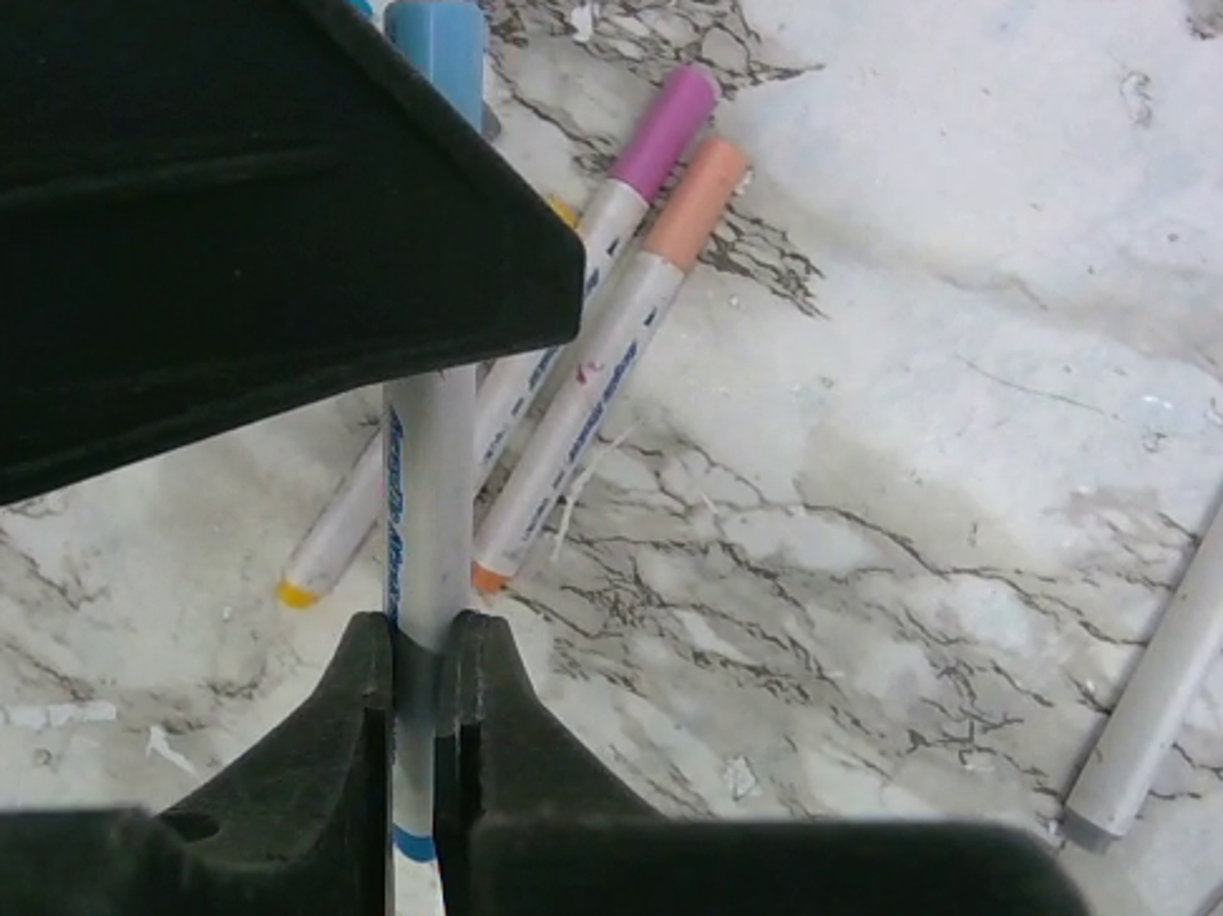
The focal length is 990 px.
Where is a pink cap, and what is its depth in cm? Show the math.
Pixel: (688, 96)
Opposite edges: (629, 188), (704, 72)
Size in the image = sqrt((704 - 629)^2 + (188 - 72)^2) = 138 px
True size: about 3.2 cm
Depth = focal length * true size / size in the image = 990 * 3.2 / 138 = 23.0 cm
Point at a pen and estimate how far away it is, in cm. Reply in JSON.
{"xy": [605, 356], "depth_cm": 23.7}
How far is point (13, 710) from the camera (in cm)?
29.0
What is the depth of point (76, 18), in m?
0.081
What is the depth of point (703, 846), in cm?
3.4
